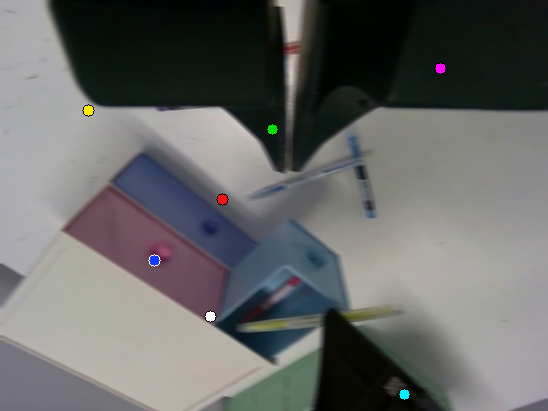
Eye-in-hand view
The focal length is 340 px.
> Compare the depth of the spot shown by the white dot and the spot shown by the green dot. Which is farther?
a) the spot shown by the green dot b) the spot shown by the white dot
b) the spot shown by the white dot
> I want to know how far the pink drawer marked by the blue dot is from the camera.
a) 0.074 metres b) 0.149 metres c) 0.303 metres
c) 0.303 metres
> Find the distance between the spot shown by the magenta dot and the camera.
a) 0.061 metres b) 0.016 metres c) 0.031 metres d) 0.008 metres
c) 0.031 metres
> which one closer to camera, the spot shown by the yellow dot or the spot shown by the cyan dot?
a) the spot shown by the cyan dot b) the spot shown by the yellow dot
a) the spot shown by the cyan dot
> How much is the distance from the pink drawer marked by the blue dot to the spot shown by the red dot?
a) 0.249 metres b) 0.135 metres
b) 0.135 metres
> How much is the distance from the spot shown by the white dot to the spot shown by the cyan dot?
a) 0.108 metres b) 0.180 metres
b) 0.180 metres
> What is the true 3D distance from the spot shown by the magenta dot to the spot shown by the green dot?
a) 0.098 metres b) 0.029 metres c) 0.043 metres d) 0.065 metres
d) 0.065 metres
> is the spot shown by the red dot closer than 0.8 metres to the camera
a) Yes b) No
a) Yes
